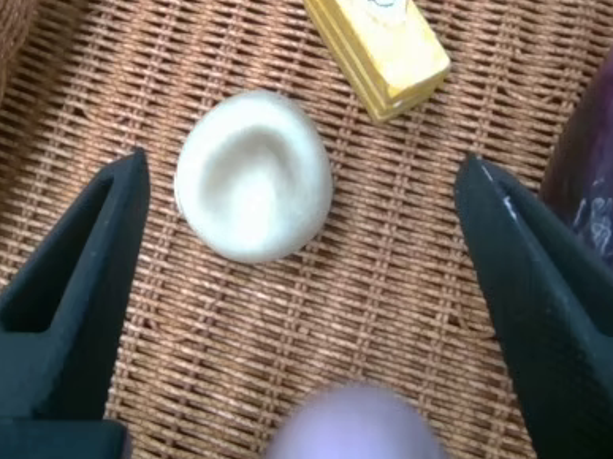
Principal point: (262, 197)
The camera defines the axes x right, y down, z forward. What's the position of the cream-white bun relative to it in meters?

(-0.003, -0.009, 0.184)

Measured from the camera, what are the coordinates of the yellow cake slice along x right, y down, z forward? Please use meters.

(0.041, -0.060, 0.185)

